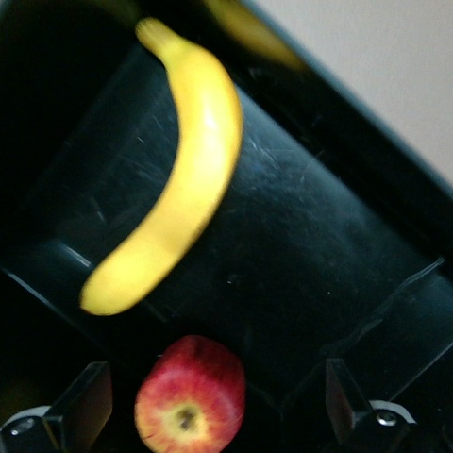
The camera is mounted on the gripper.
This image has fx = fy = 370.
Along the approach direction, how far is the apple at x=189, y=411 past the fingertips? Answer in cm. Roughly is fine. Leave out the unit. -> 5
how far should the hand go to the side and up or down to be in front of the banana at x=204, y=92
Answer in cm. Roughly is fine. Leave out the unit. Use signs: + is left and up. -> (1, 14)
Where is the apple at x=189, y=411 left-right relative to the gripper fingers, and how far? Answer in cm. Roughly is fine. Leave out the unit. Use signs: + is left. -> 2
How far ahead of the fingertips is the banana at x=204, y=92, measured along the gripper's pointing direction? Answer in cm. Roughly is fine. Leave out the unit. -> 5
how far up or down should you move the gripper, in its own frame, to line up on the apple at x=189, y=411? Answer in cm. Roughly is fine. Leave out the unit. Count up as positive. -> -5
